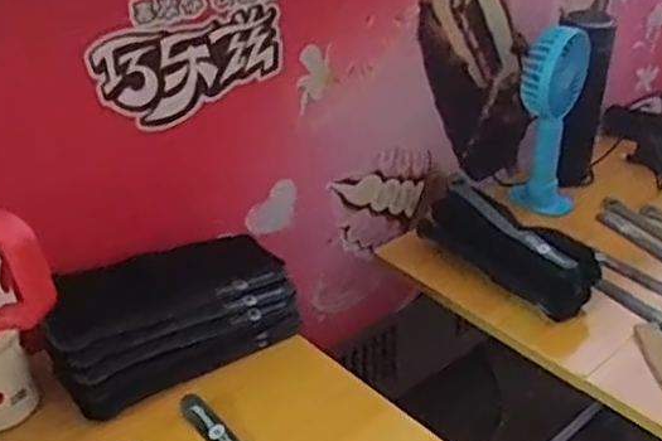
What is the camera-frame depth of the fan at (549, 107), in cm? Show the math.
Edge pixels: (560, 23), (537, 213)
Actual span across the line of sight: about 22.6 cm
Span in pixels = sqrt((560 - 537)^2 + (213 - 23)^2) = 191 px
Focal length: about 770 px
Depth = focal length * actual span / span in pixels = 770 * 22.6 / 191 = 91.1 cm
